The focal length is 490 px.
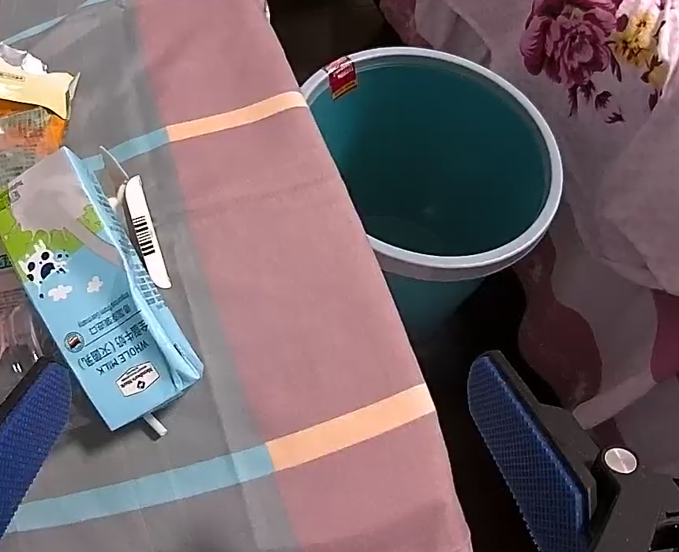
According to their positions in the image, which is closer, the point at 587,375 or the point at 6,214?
the point at 6,214

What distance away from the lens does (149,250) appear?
0.227m

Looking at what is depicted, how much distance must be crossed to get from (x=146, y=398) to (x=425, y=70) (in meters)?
0.391

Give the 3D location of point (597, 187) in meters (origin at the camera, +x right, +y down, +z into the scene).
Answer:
(0.243, -0.075, 0.403)

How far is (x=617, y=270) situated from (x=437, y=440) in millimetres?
268

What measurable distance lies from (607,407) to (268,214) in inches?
13.71

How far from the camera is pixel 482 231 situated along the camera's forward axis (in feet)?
1.705

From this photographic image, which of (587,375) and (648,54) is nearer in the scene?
(648,54)

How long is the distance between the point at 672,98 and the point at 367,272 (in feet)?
0.934

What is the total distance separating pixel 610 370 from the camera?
43.1cm

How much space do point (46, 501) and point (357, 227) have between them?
227 millimetres

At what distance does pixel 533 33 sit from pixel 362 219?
29.4cm

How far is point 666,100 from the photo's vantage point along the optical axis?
0.993 feet

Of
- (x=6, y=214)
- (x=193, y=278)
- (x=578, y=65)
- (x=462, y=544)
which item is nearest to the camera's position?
(x=6, y=214)

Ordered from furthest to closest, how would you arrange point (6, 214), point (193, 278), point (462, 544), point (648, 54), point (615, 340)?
1. point (615, 340)
2. point (648, 54)
3. point (193, 278)
4. point (462, 544)
5. point (6, 214)

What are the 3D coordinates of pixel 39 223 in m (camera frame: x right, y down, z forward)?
(-0.130, -0.021, 0.183)

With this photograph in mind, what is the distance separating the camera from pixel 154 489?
0.205 m

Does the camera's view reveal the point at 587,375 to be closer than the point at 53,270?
No

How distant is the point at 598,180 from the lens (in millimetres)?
403

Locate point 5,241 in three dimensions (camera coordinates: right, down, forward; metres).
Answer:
(-0.148, -0.012, 0.179)

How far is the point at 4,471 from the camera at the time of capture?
0.229 feet

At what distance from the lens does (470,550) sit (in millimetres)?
210

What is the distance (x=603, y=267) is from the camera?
0.419 m
